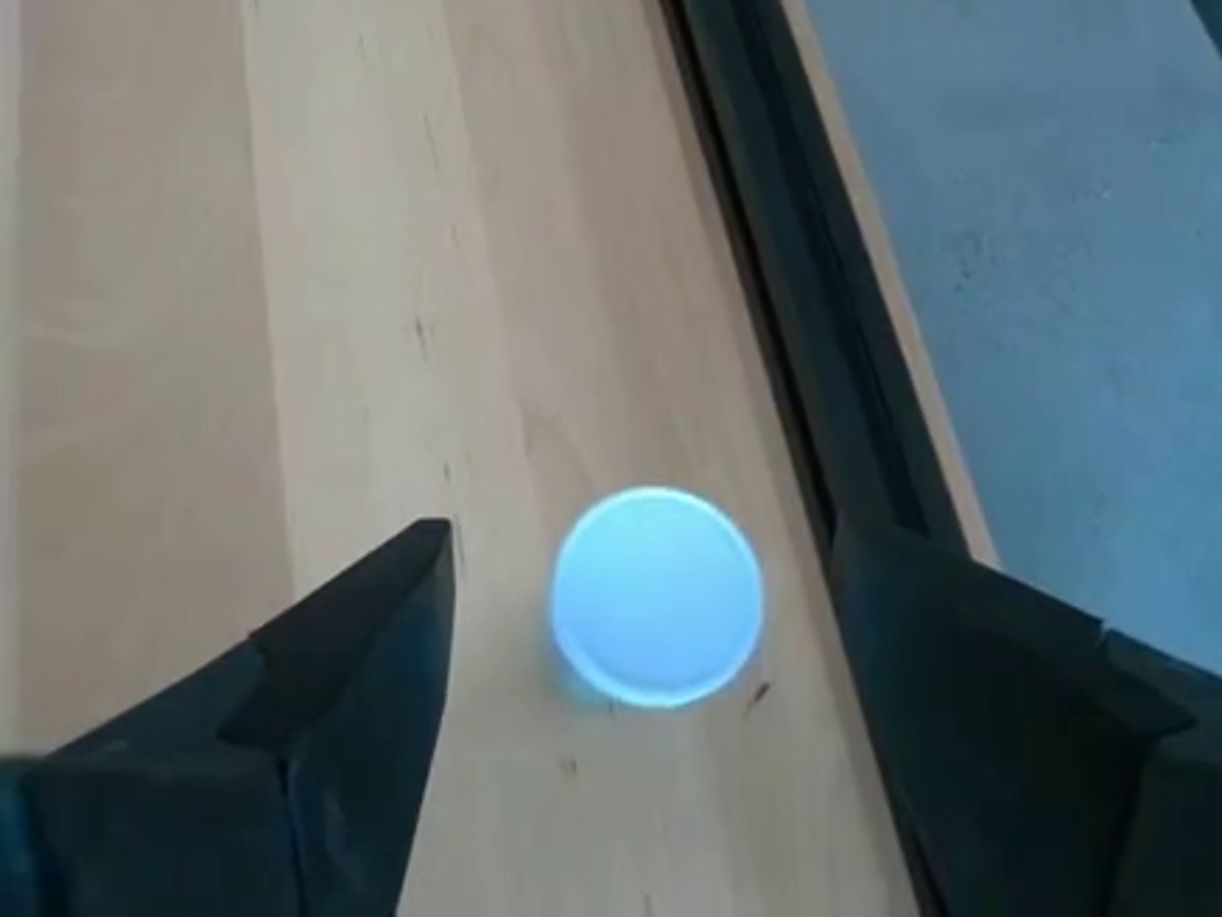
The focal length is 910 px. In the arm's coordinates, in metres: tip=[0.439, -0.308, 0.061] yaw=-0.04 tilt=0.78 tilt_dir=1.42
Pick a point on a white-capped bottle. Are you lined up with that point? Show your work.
White-capped bottle: at (655, 596)
Where the gripper would land, going straight down: (659, 568)
Gap right in the image: about -0.001 m
Gap up in the image: about -0.003 m
Image right, in the arm's axes = (cos(yaw), sin(yaw)) = (cos(-0.04), sin(-0.04)) = (0.999, -0.040)
Image up, in the arm's axes = (-sin(yaw), cos(yaw)) = (0.040, 0.999)
Move = gap right * image right + gap up * image up = -0.001 * (0.999, -0.040) + (-0.003) * (0.040, 0.999) = (-0.001, -0.003) m
Target = tip + move = (0.439, -0.308) + (-0.001, -0.003) = (0.438, -0.311) m
Length of the move = sqrt((-0.001)^2 + (-0.003)^2) = 0.003 m
Lined up (within 0.02 m)? 0.003 < 0.02, so yes
